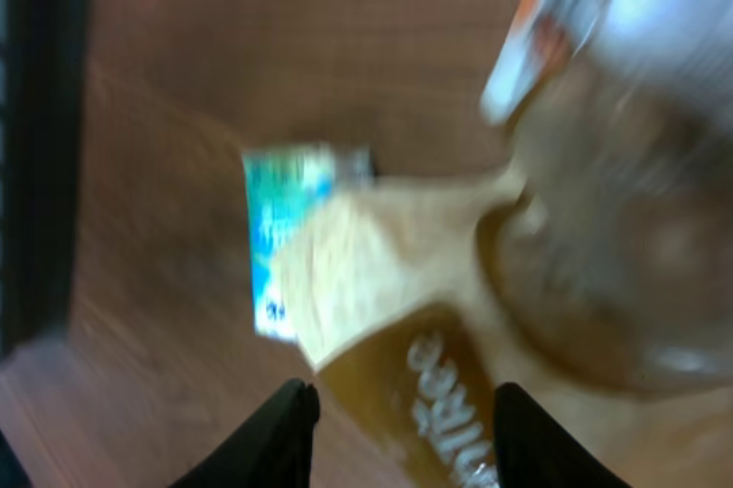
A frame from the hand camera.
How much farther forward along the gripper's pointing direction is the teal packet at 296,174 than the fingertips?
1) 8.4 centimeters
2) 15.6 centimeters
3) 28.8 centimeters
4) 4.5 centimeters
1)
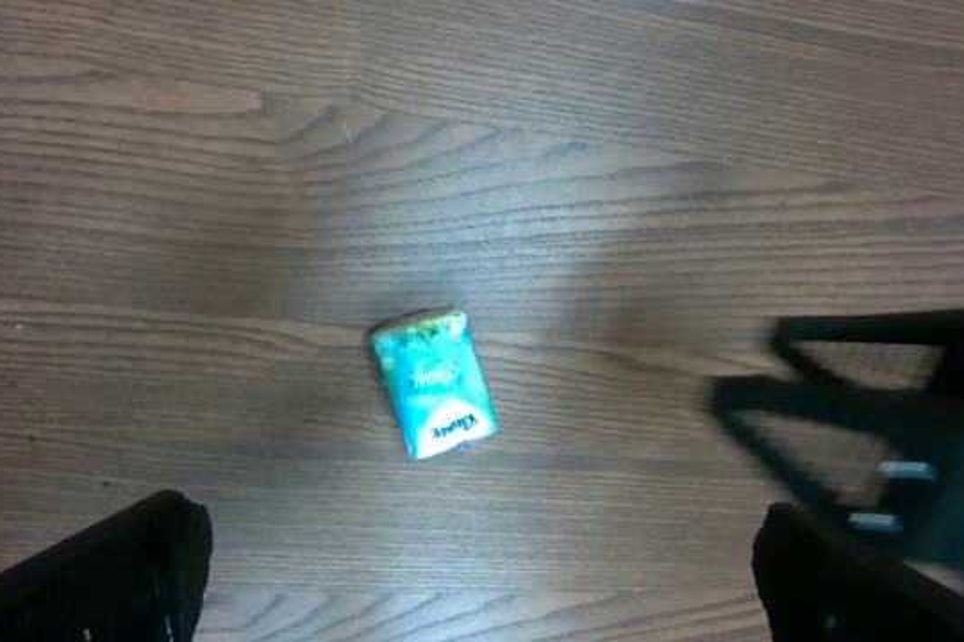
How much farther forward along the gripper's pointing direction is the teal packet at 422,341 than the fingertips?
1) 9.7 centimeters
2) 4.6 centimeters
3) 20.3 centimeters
3)
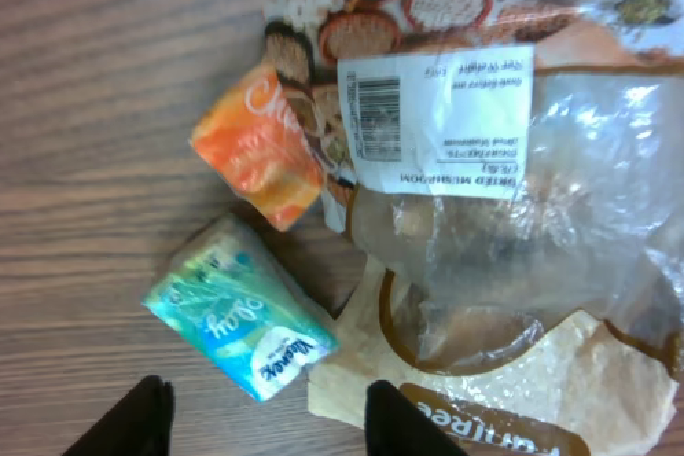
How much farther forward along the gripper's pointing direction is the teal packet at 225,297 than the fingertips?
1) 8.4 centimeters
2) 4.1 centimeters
1)
